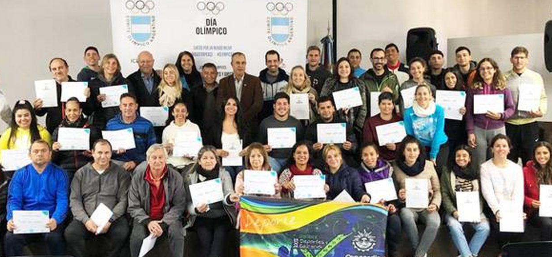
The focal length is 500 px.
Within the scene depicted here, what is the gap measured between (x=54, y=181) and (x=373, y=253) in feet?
8.95

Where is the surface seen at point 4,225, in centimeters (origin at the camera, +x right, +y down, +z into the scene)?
(-228, 81, 413)

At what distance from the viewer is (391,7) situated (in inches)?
294

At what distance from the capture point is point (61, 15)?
6.91 metres

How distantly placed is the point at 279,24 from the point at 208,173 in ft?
8.16

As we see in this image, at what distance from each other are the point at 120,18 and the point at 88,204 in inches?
99.1

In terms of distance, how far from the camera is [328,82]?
5.29m

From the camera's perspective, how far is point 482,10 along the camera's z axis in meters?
7.70

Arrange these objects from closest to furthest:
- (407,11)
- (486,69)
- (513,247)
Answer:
(513,247)
(486,69)
(407,11)

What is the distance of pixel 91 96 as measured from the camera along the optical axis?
501 centimetres

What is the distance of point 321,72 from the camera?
5733 millimetres

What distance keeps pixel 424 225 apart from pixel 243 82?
2.35m

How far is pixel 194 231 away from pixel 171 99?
57.3 inches

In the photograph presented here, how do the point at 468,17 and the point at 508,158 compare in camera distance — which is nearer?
the point at 508,158

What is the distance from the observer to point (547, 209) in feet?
14.6

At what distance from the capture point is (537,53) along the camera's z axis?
21.1 feet

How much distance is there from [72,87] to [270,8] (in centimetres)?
249

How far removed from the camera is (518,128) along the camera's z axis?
5226 mm

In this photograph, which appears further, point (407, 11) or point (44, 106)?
point (407, 11)

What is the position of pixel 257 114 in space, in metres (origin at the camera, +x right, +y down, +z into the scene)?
(-0.20, -0.15, 5.39)

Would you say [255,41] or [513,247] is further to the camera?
[255,41]

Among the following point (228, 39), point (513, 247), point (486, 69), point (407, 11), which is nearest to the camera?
point (513, 247)

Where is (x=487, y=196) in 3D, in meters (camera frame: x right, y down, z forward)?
(1.88, 0.60, 4.49)
